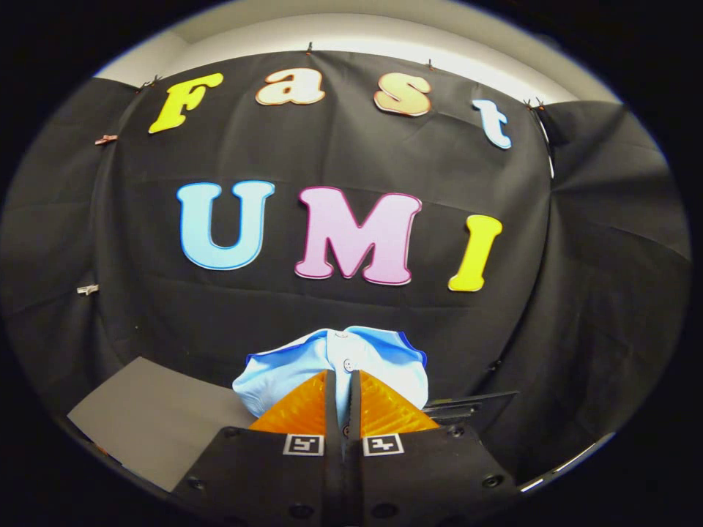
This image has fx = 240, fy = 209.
Between the black cloth wall @ x=326, y=307 and point x=532, y=300, what's the distance? 82.8 centimeters
Measure how far point x=420, y=202 and point x=483, y=285 are from each other. 39.9 centimeters
the depth at point x=340, y=322? 74.5 centimeters
Determine the distance from point x=488, y=222 to point x=471, y=252. 13.5 centimeters
If I'm looking through this camera, how far away is point x=395, y=405? 9.0 centimeters
What's the z-distance of the black cloth wall @ x=326, y=307 from the camera? 73.3 centimeters
how far away is point x=420, y=202 from the camera in this shot 68.4 centimeters
